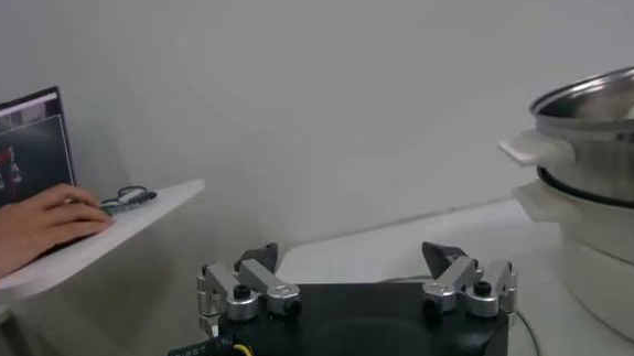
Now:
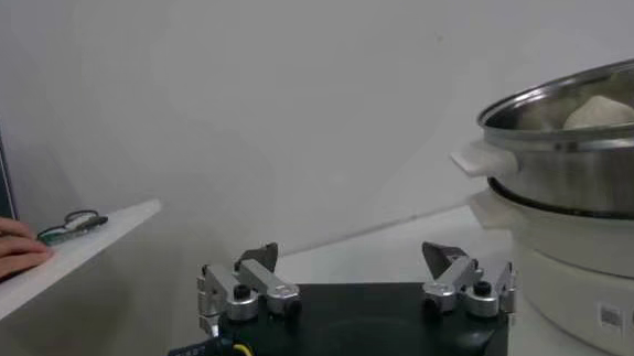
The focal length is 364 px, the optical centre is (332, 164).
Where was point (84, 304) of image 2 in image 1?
[130, 275]
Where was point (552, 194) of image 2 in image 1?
[612, 186]
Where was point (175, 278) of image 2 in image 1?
[215, 256]
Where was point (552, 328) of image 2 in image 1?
[602, 328]
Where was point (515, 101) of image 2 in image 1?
[572, 91]
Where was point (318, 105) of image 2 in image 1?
[360, 92]
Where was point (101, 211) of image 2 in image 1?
[150, 187]
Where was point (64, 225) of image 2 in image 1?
[117, 198]
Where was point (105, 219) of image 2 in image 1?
[154, 195]
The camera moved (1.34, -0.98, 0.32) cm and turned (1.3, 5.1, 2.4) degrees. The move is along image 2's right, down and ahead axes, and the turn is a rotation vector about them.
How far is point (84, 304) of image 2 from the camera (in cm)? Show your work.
Match in image 1: (130, 275)
Lens distortion: small
Corrected for the turn = (130, 275) rotated by (-1.3, -5.1, -2.4) degrees = (89, 300)
Parallax in x = 89 - 84 = 5 px, too small to triangulate
Estimated depth ≈ 83.1 cm
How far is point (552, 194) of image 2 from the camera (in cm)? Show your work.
Match in image 1: (612, 186)
Lens distortion: small
Corrected for the turn = (612, 186) rotated by (-1.3, -5.1, -2.4) degrees = (565, 182)
Parallax in x = 565 - 552 = 13 px
Pixels from centre = 565 - 332 = 233 px
Depth = (focal length * move right - pixels from centre * move ahead) / parallax = (364 * 1.34 - 233 * 0.32) / 13 = (487.76 - 74.56) / 13 = 413.2 / 13 = 31.8 cm
